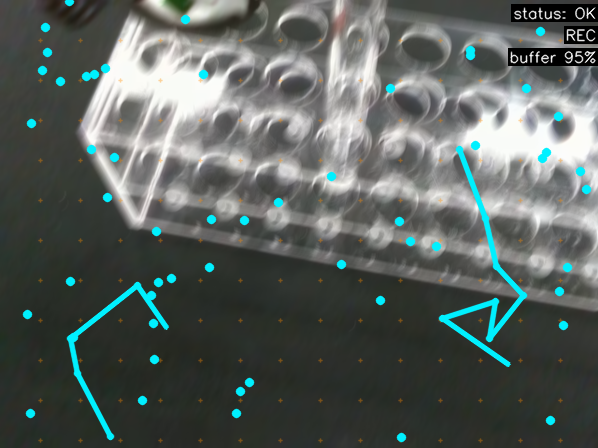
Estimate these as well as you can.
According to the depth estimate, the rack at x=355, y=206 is 23.2 cm from the camera.
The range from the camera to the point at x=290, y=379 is 23.3 cm.
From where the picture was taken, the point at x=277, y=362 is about 23.6 cm away.
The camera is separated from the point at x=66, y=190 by 26.7 cm.
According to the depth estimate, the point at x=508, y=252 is 22.9 cm from the camera.
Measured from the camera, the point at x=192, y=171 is 24.0 cm away.
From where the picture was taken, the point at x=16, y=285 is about 24.7 cm away.
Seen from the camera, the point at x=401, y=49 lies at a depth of 22.6 cm.
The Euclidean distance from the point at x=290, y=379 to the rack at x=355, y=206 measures 7.6 cm.
